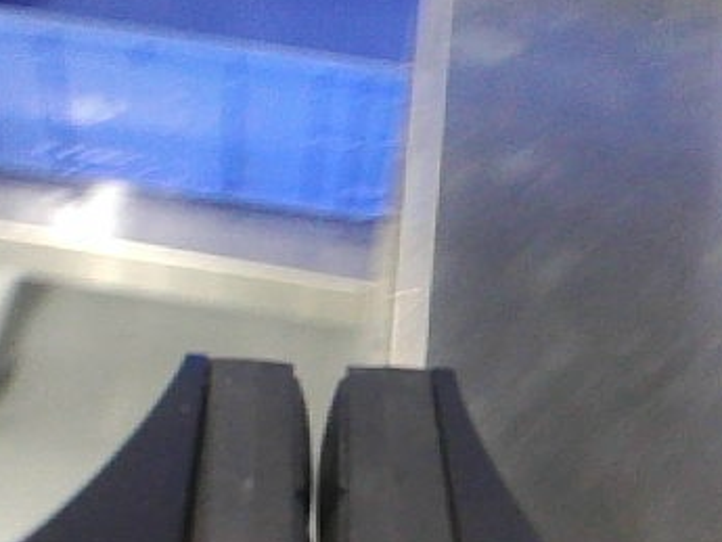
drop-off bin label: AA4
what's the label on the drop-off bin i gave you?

the drop-off bin label is AA4.

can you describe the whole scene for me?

it's a blurry close-up from a gripper, with two dark fingers pointing up from the bottom edge. behind them there's a pale greenish-grey area on the left, a bright blue band near the top left, and a large dark grey surface on the right. a light strip runs down between the left and right sides.

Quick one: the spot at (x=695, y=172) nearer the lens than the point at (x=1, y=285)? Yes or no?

Yes.

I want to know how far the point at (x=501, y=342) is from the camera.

30.2 centimeters.

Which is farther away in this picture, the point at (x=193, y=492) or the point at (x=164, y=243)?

The point at (x=164, y=243).

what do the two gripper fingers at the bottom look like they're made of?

they look like dark plastic or rubber, though the blur makes it hard to be certain.

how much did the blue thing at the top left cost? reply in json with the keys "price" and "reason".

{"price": null, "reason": "can't tell the price from a photo"}

